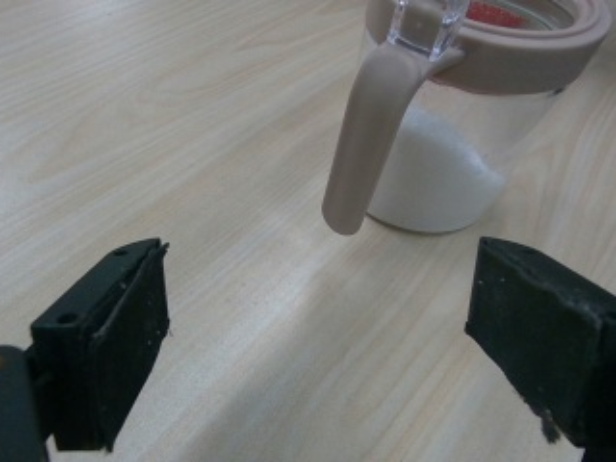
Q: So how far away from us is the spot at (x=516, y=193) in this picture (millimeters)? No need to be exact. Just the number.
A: 226
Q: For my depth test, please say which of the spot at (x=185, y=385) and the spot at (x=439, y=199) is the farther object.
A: spot at (x=439, y=199)
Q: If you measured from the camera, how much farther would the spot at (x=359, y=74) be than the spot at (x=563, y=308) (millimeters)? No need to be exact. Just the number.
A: 54
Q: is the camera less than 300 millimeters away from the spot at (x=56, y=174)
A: Yes
